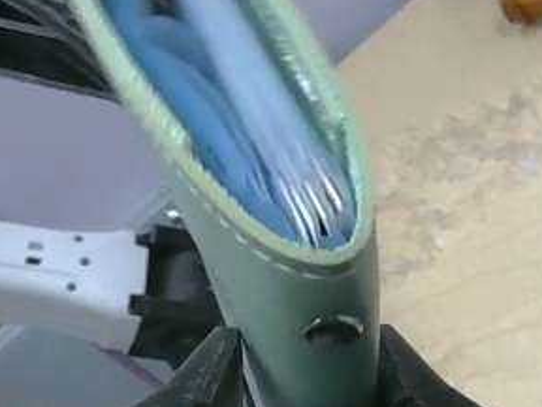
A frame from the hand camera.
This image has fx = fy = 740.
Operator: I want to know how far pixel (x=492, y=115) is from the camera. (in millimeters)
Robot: 542 mm.
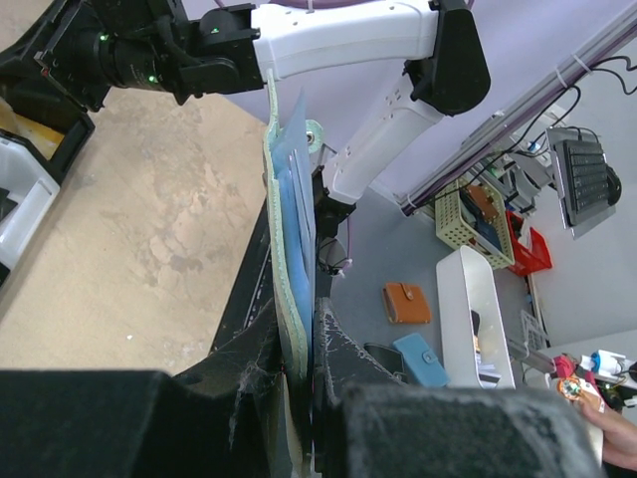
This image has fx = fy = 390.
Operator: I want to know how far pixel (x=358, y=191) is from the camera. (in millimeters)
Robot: 577 mm.
